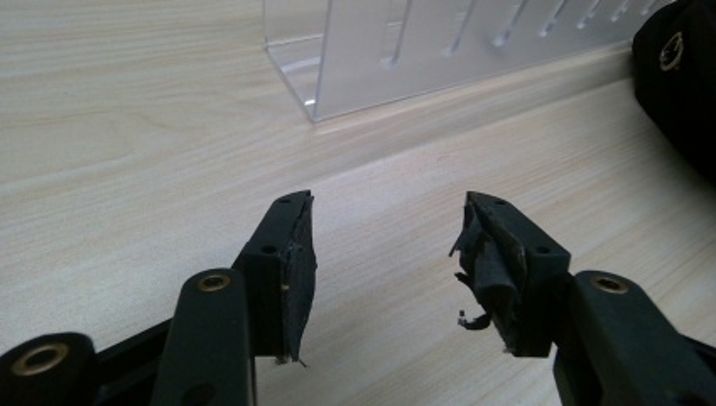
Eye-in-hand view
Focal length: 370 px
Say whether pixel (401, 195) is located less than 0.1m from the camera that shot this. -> No.
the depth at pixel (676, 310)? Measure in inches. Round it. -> Roughly 7in.
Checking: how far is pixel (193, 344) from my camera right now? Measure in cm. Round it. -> I'd say 5cm.
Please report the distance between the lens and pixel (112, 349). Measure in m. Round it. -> It's about 0.06m away.
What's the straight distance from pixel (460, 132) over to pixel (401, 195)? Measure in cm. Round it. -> The distance is about 6cm.
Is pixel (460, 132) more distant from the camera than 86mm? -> Yes.
